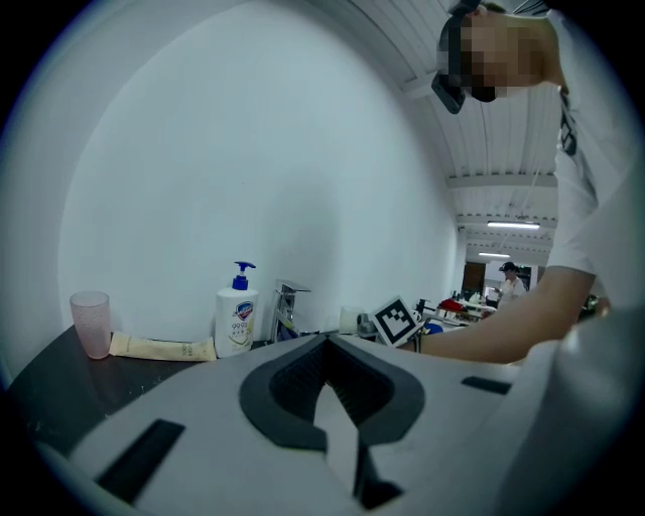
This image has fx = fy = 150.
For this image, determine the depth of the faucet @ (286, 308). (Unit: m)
Around 0.319 metres.
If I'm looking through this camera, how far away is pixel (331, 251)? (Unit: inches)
Looks like 19.8 inches.
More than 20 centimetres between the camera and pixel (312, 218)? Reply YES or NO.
YES
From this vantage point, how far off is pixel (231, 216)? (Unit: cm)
Roughly 30.9 centimetres from the viewpoint.
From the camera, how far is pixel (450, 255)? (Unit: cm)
I'd estimate 213.2 centimetres.
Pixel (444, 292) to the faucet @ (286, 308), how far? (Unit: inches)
Around 111.3 inches, point to point.
